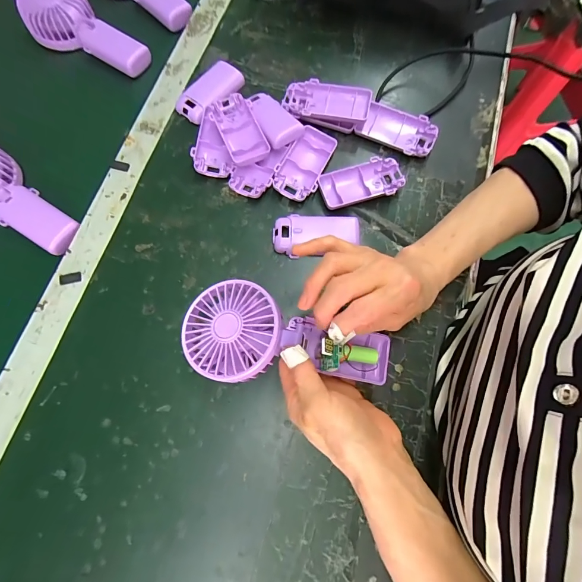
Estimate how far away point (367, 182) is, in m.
0.372
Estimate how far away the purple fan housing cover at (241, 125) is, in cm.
39.3
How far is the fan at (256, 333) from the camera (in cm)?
27.6
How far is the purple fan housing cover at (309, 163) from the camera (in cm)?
38.8
